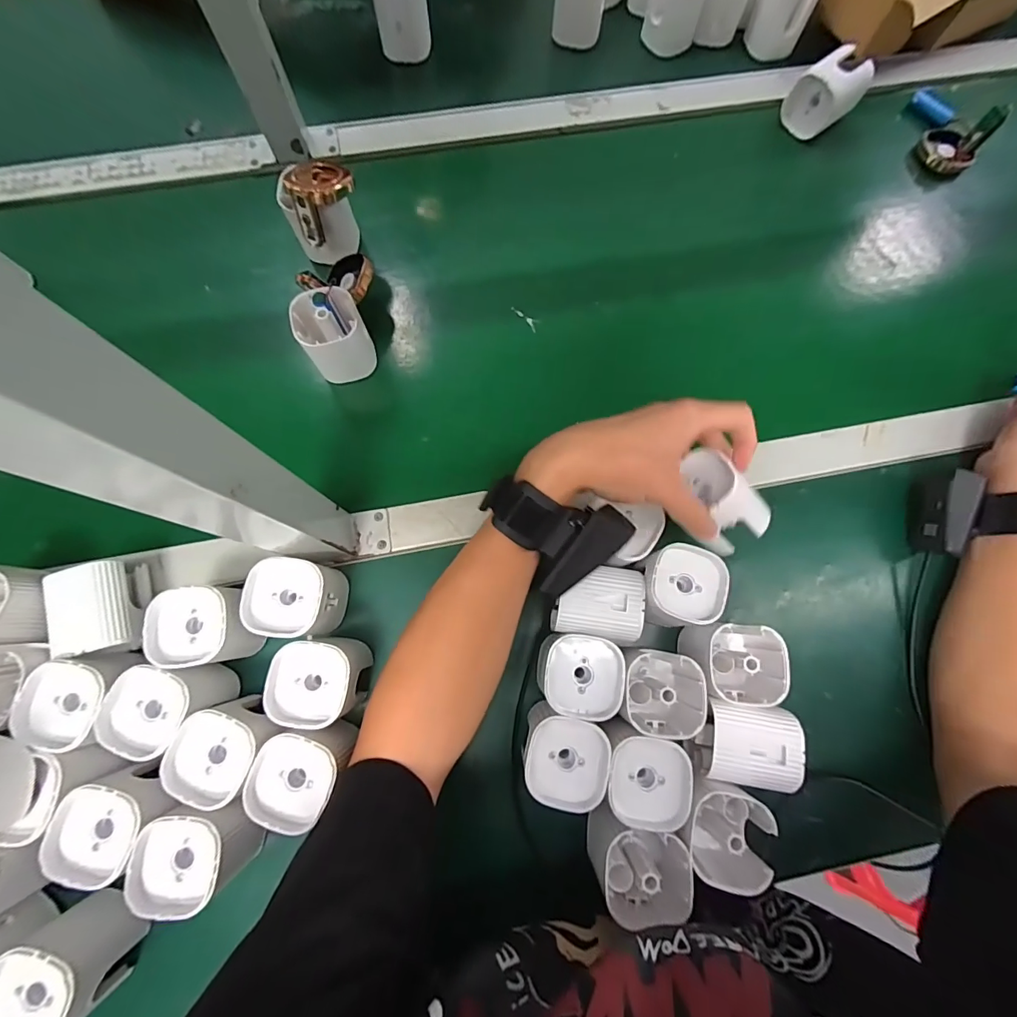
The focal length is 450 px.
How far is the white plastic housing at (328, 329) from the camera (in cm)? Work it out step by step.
Edges: (310, 289), (353, 382)
True size: about 9.2 cm
Size in the image = sqrt((353 - 310)^2 + (382 - 289)^2) = 102 px
Distance = focal length * true size / size in the image = 450 * 9.2 / 102 = 40.6 cm
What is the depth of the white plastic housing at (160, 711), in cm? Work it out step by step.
Edges: (107, 750), (222, 664)
True size: about 10.4 cm
Size in the image = sqrt((222 - 107)^2 + (750 - 664)^2) = 144 px
Distance = focal length * true size / size in the image = 450 * 10.4 / 144 = 32.5 cm
